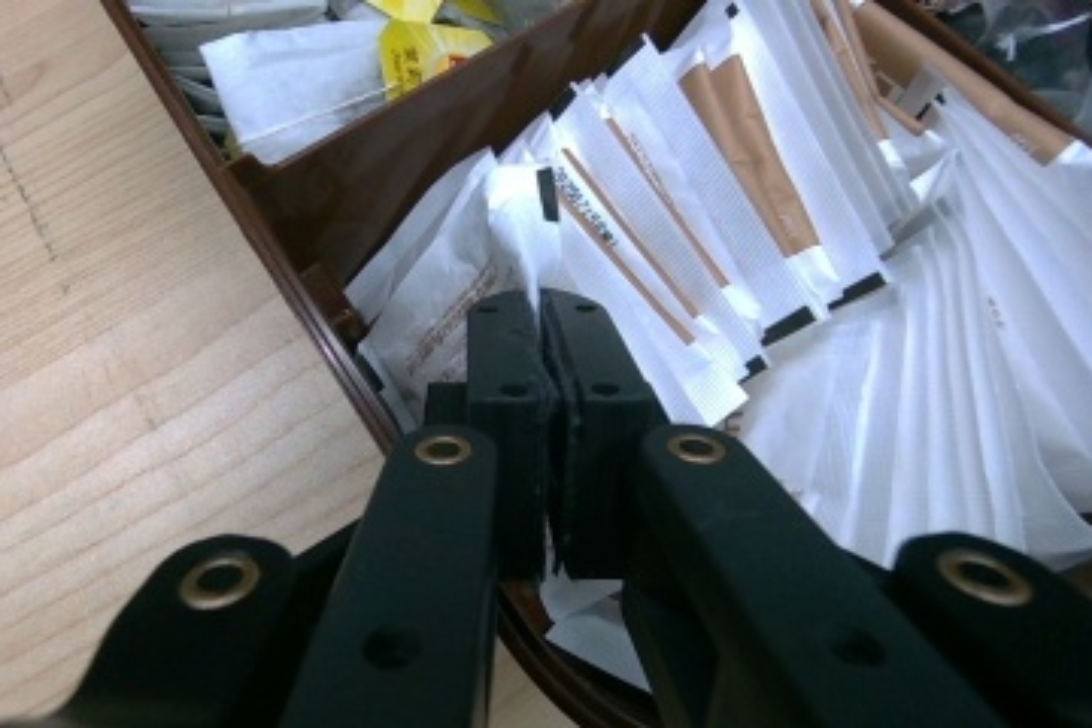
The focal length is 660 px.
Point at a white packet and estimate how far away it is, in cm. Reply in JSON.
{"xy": [295, 77], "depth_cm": 13.3}
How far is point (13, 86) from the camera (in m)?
0.193
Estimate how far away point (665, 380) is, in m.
0.116
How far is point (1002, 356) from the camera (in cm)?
10.0
